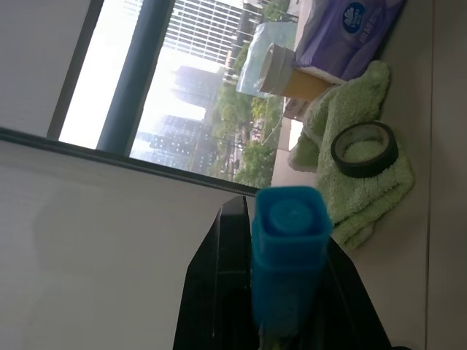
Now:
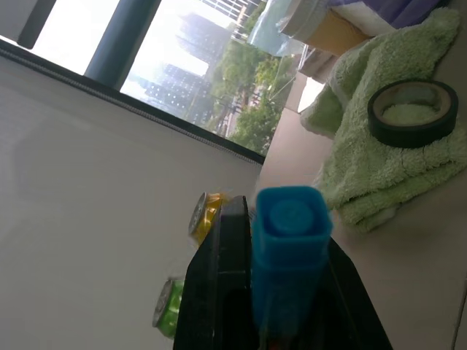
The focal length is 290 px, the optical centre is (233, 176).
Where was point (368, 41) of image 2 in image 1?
[326, 94]
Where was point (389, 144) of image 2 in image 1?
[353, 176]
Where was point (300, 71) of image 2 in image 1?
[284, 114]
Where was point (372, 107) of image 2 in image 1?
[334, 150]
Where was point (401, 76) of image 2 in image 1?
[355, 119]
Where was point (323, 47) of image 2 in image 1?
[297, 96]
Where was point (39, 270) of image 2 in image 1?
[86, 327]
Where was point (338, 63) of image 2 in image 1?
[307, 113]
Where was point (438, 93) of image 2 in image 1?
[380, 132]
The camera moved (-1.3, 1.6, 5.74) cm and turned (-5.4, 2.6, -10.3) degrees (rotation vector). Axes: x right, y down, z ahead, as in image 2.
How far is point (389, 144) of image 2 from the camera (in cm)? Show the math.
In image 1: (353, 176)
Lens distortion: small
Corrected for the turn = (353, 176) rotated by (5.4, -2.6, 10.3) degrees = (339, 169)
Shift in x = 339 - 389 = -50 px
Pixels from centre = 339 - 233 = 106 px
Depth = (focal length * move right - pixels from centre * move ahead) / shift = (290 * (-1.3) - 106 * 5.74) / (-50) = (-377 - 608.44) / (-50) = -985.44 / (-50) = 19.7 cm
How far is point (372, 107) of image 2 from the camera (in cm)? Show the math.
In image 1: (334, 150)
Lens distortion: small
Corrected for the turn = (334, 150) rotated by (5.4, -2.6, 10.3) degrees = (326, 140)
Shift in x = 326 - 372 = -46 px
Pixels from centre = 326 - 233 = 93 px
Depth = (focal length * move right - pixels from centre * move ahead) / shift = (290 * (-1.3) - 93 * 5.74) / (-46) = (-377 - 533.82) / (-46) = -910.82 / (-46) = 19.8 cm
